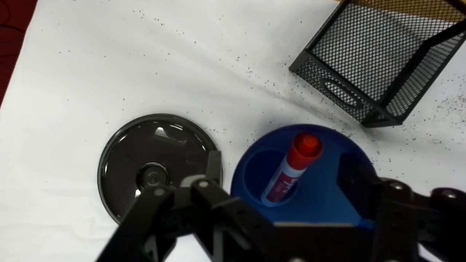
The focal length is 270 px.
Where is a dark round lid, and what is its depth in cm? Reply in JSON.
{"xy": [156, 151], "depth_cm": 25.9}
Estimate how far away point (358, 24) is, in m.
0.272
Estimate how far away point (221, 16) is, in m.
0.268
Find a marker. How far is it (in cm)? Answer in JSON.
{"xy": [306, 149], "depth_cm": 15.2}
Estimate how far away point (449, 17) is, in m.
0.236
